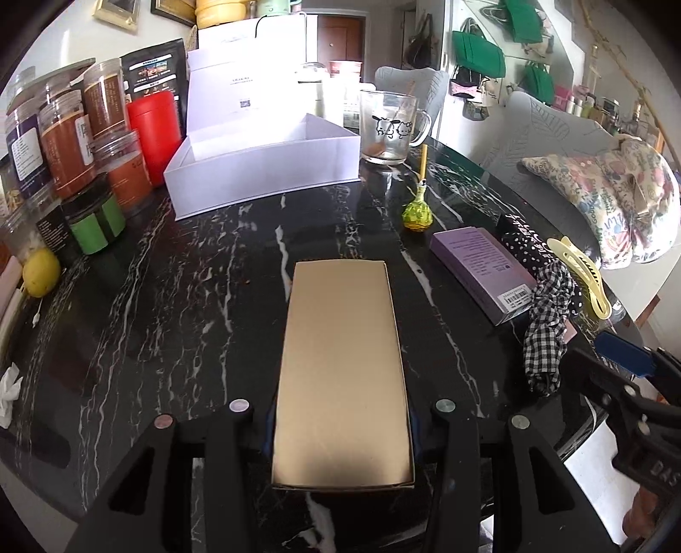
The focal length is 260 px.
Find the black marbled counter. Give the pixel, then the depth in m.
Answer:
(192, 297), 0.167 m

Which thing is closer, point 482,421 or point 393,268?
point 482,421

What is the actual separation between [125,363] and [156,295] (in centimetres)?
6.1

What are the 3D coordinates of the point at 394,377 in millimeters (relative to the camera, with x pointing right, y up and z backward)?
(19, -31, -86)

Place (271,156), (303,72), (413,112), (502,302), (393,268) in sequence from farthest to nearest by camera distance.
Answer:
(303,72) → (413,112) → (271,156) → (393,268) → (502,302)

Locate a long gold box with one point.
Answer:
[340,374]

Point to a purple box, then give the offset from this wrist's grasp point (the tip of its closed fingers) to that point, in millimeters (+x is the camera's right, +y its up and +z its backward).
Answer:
[480, 272], offset (102, 46, -38)

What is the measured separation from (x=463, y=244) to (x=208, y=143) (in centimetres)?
43.3

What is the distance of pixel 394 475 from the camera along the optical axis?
0.200ft

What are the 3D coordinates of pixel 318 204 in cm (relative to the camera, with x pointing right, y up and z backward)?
(-2.1, 8.6, -25.8)

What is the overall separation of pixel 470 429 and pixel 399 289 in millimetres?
121

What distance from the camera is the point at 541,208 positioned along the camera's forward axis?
407 mm

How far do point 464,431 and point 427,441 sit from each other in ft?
0.04

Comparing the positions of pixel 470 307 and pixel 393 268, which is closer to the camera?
pixel 470 307

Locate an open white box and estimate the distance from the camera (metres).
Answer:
[264,163], 0.244 metres

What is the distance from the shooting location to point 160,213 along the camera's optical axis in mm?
256

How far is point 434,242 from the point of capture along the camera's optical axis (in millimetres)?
201

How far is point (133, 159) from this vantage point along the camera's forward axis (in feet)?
0.74

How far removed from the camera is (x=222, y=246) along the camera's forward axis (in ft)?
0.68

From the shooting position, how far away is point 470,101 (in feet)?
4.89

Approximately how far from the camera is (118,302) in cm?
16.0
